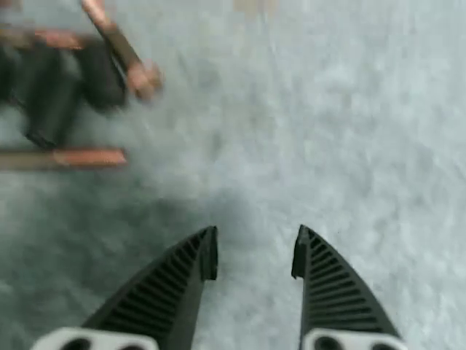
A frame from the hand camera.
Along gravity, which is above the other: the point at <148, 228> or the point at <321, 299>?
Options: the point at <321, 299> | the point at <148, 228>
the point at <321, 299>
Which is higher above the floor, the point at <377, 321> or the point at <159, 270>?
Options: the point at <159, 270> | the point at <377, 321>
the point at <377, 321>
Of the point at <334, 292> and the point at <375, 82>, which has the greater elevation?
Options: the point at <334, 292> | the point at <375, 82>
the point at <334, 292>
